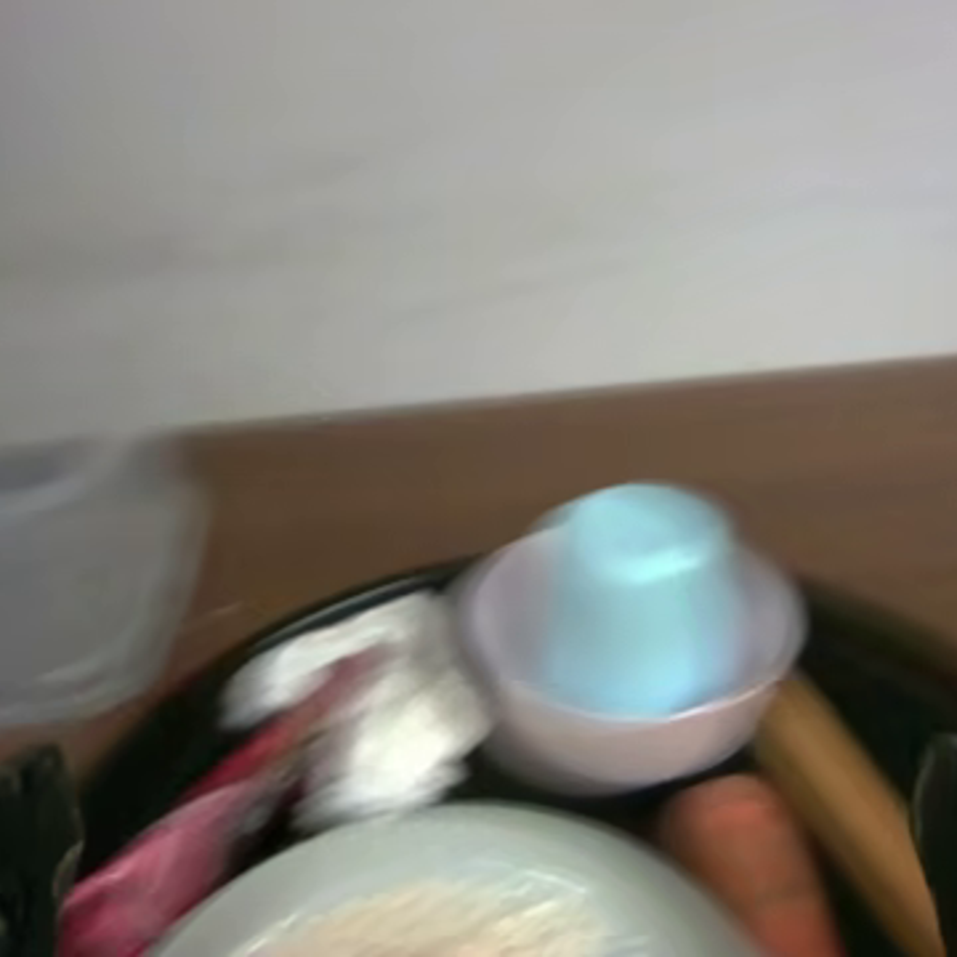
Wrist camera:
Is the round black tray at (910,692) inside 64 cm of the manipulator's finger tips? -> Yep
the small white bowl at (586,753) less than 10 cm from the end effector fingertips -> Nope
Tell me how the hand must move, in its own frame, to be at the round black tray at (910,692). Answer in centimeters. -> 16.2 cm to the right, 15.4 cm down, 20.0 cm forward
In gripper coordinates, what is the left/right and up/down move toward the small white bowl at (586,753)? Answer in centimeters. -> 2.9 cm to the right, 14.2 cm down
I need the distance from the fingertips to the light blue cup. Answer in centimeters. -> Roughly 18.8 cm
